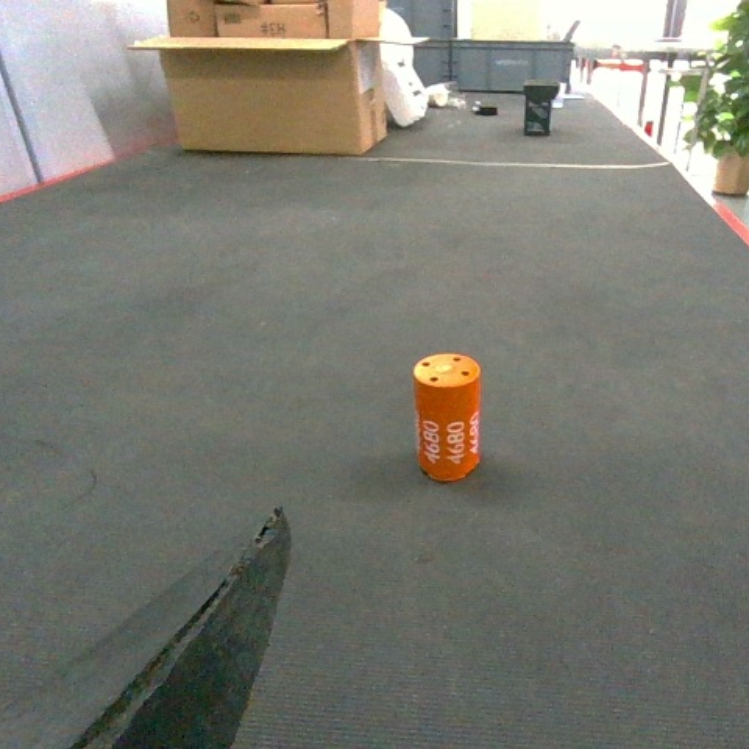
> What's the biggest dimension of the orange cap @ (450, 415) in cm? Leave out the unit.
9.1
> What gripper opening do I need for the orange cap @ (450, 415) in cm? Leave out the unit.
4.3
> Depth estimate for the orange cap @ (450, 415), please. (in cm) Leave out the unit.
41.5
